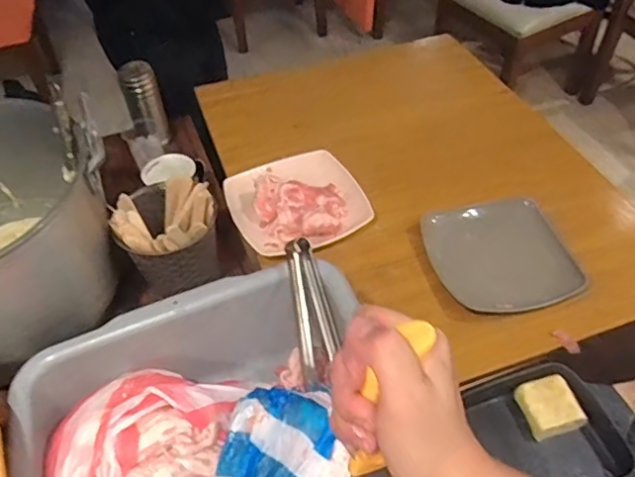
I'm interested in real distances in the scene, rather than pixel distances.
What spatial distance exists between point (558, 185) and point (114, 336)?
0.794 meters

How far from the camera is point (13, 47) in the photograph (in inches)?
90.65

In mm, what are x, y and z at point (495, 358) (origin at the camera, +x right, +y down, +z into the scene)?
(244, 165, 772)

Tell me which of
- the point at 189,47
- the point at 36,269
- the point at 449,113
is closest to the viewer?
the point at 36,269

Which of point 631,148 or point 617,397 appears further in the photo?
point 631,148

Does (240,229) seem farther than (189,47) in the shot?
No

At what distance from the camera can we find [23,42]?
227.7 centimetres

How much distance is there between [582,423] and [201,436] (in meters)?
0.431

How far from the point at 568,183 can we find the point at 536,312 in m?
0.352

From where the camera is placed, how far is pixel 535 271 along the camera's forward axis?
79.7cm

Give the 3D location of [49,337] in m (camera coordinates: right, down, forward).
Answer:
(-0.340, 0.126, 0.714)

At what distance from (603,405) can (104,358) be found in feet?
1.869

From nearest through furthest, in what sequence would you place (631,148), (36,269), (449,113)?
(36,269) < (449,113) < (631,148)

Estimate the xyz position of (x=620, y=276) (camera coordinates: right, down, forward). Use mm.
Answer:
(503, 63, 932)

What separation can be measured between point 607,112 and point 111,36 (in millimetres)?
1927

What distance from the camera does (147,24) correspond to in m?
1.167

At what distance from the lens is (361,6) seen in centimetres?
243.6

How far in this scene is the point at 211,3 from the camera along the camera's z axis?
1.390 m

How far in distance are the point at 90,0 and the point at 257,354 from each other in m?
0.914

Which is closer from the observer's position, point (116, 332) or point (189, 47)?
point (116, 332)

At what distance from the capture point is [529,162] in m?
1.040

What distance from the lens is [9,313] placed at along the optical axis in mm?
663

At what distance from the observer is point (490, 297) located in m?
0.790
